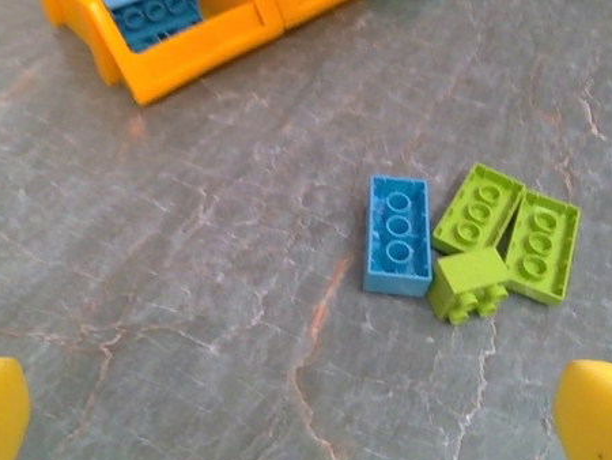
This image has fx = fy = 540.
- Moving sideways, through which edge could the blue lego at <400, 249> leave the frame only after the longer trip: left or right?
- Left
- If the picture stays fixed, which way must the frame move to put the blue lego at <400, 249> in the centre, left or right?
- Right
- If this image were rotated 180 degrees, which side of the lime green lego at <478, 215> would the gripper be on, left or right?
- Right
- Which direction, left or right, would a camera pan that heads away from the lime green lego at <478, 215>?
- Left
